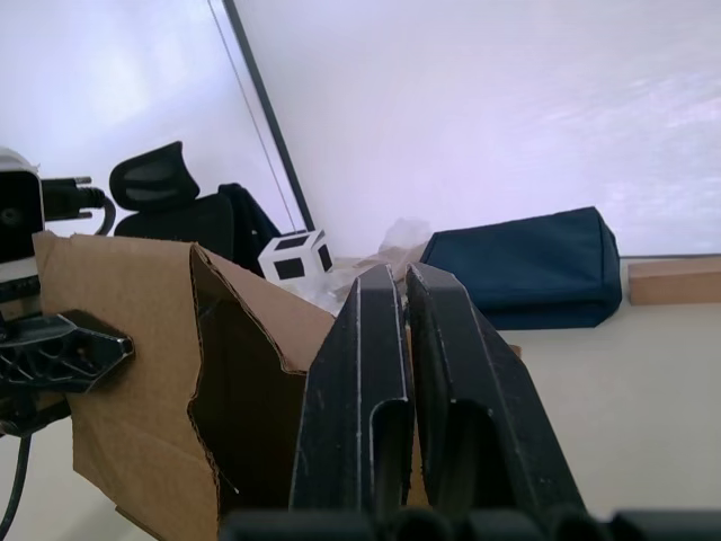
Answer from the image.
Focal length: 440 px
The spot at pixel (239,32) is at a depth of 1073 mm.
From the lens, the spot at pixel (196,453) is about 127 mm away.
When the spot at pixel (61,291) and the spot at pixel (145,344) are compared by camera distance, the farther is the spot at pixel (61,291).
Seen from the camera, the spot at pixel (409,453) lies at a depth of 65 mm.
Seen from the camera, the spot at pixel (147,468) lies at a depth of 148 mm.
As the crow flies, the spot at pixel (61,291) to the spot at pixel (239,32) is 1097 mm.
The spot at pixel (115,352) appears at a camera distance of 139 mm.
